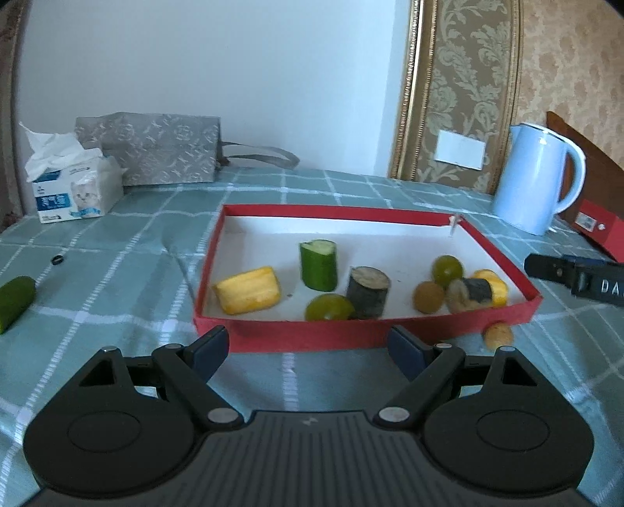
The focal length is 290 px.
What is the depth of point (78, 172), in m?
0.30
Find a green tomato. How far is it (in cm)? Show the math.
Location: (326, 307)
Endpoints: (306, 307), (353, 306)
Apparent size = √((353 − 306)² + (307 − 306)²) = 47 px
True size ≈ 3.3 cm
Distance from the camera = focal length × true size / apparent size = 290 × 3.3 / 47 = 20.4 cm
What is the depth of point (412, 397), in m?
0.07
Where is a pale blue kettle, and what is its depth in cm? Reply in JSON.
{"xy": [527, 201], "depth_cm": 48.2}
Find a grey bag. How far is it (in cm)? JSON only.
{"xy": [156, 148], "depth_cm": 42.8}
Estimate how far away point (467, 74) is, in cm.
59.9
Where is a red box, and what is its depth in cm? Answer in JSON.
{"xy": [248, 335], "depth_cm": 17.7}
